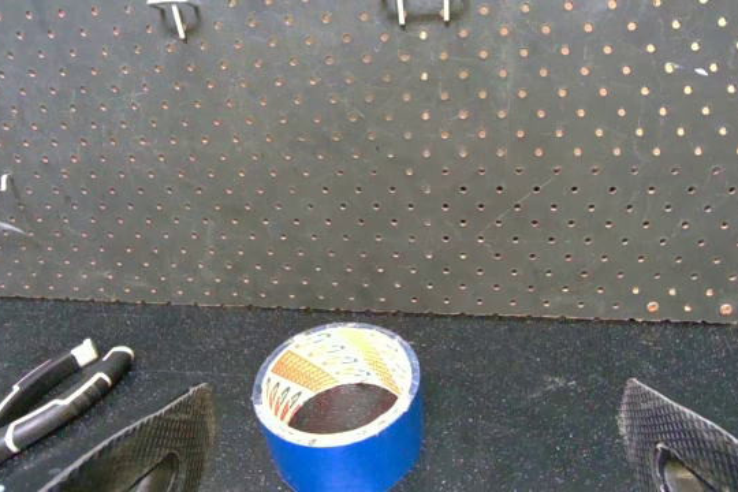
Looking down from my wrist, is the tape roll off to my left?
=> Yes
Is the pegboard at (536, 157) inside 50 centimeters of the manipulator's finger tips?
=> Yes
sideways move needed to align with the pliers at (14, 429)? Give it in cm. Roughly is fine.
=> Left 25 centimeters
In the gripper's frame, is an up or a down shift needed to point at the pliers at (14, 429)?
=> Down
